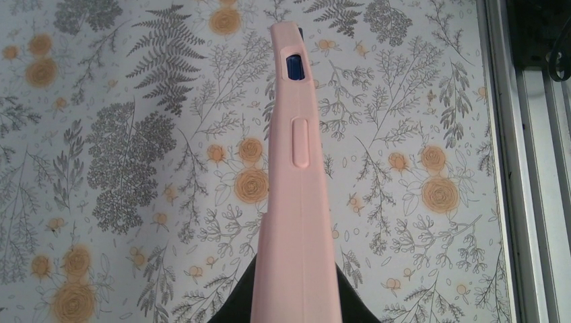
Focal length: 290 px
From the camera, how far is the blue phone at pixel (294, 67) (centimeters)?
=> 10.0
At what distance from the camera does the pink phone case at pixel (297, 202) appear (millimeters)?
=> 60
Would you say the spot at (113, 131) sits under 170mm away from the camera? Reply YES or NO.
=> NO
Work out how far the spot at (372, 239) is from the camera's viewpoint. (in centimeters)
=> 30.4
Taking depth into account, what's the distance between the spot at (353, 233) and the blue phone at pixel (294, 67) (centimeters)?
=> 24.2
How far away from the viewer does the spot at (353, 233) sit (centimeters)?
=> 30.6
